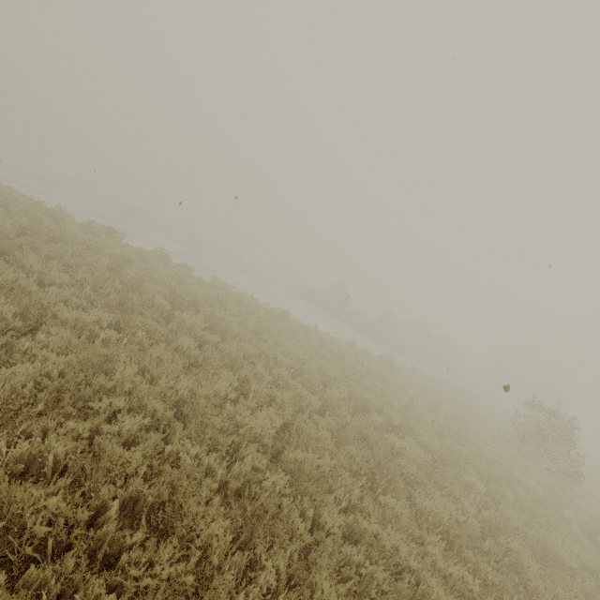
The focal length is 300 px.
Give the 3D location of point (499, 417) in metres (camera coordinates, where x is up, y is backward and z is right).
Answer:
(-7.16, -18.27, 12.13)

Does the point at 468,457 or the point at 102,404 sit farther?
the point at 468,457

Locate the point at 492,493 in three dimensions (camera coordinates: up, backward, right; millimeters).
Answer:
(-5026, -7789, 5002)

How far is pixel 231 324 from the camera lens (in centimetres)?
910

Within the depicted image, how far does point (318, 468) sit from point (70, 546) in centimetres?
375

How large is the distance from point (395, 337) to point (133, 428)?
29.7m

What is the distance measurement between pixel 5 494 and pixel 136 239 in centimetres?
1630

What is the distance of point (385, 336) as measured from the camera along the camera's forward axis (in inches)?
1131

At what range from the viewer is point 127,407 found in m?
4.39

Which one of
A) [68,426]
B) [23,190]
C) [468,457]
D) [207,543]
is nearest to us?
[207,543]

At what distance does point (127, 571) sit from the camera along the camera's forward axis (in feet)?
8.87

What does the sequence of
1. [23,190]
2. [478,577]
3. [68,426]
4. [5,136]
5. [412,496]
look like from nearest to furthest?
[68,426] < [478,577] < [412,496] < [23,190] < [5,136]

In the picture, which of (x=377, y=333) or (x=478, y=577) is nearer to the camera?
(x=478, y=577)

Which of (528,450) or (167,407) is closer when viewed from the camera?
(167,407)

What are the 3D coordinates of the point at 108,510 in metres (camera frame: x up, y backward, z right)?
(-2.24, -3.19, -2.04)

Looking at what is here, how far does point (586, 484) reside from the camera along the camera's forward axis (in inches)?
530

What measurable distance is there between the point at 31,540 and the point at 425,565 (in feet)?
16.1

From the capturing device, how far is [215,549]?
333 cm

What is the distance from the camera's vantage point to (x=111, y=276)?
867 cm

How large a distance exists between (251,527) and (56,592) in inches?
76.9

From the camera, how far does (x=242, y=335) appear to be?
9641mm
